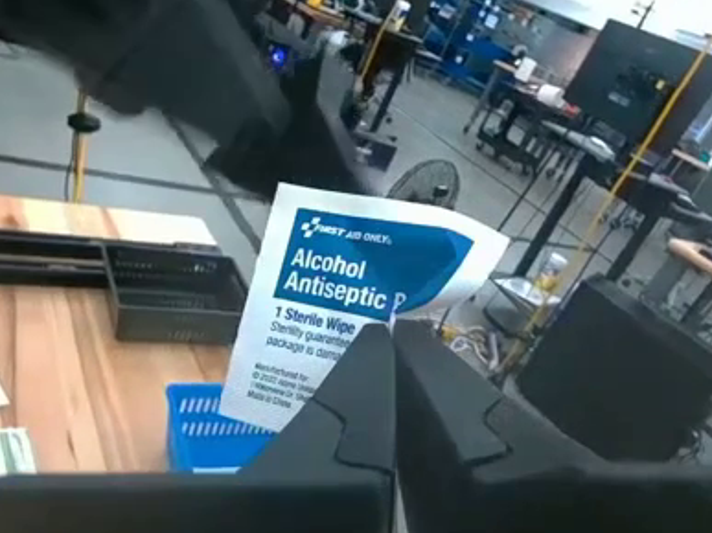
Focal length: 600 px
> What's the range from the camera to the surface at (x=492, y=320) (m)? Format: JSON
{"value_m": 3.01}
> What's the range from the camera to the white-and-blue alcohol wipe packet at (x=348, y=309) (m)? Format: JSON
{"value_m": 0.12}
> What's the range from the camera to the surface at (x=606, y=432) (m)? Format: JSON
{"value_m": 2.31}
> What's the range from the camera to the surface at (x=700, y=61) (m)? Format: JSON
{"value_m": 2.25}
> What's the range from the camera to the surface at (x=556, y=346) (m)? Format: JSON
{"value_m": 2.47}
> What's the range from the camera to the surface at (x=65, y=500) (m)? Format: JSON
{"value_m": 0.03}
> Compute the depth of the surface at (x=297, y=28) in camera coordinates. Give it in m. Format: JSON
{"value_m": 4.97}
> At what distance from the camera does the surface at (x=37, y=166) appear (m)? Format: JSON
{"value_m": 2.46}
